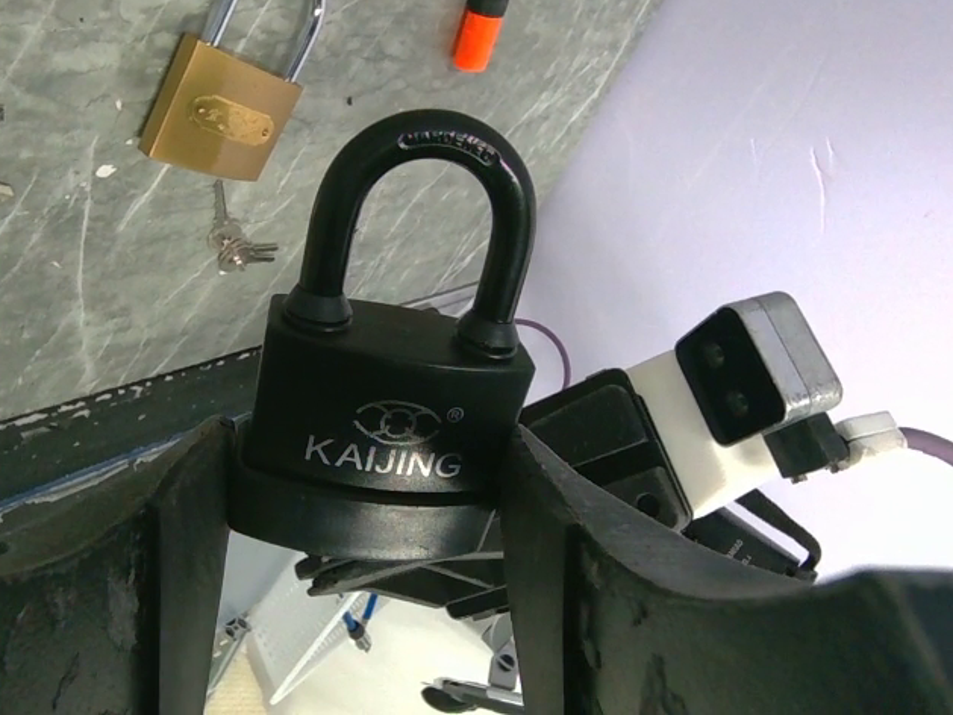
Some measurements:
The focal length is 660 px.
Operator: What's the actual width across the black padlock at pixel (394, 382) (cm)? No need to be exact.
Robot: 5
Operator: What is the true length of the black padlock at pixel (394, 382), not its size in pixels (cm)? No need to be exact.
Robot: 8
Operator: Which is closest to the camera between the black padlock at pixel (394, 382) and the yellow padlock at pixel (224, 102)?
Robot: black padlock
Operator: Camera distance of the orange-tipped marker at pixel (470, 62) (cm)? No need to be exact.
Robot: 39
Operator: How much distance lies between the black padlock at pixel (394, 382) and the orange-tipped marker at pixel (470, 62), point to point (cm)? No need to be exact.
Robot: 33
